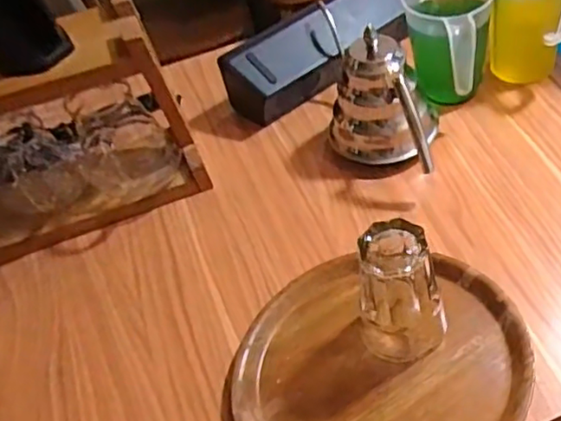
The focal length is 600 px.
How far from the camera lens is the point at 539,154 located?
2.427 ft

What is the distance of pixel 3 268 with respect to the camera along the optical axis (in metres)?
0.807

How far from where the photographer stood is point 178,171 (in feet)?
2.722

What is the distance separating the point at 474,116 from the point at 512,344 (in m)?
0.371

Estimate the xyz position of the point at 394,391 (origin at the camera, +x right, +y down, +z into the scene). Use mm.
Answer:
(110, 176, 561)

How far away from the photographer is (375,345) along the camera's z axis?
606 millimetres

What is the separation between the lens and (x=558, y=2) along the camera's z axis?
29.73 inches

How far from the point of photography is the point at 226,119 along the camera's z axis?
3.050 feet

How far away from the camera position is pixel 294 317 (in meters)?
0.655

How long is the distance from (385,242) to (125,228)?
15.18 inches

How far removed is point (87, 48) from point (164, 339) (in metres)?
0.316

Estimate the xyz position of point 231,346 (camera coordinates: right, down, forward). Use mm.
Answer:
(-49, 148, 659)

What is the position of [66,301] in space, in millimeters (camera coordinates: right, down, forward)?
(-236, 111, 754)

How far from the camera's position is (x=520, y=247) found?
0.651 m

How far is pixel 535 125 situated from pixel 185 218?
0.467m

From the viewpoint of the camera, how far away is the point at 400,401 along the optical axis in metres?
0.552
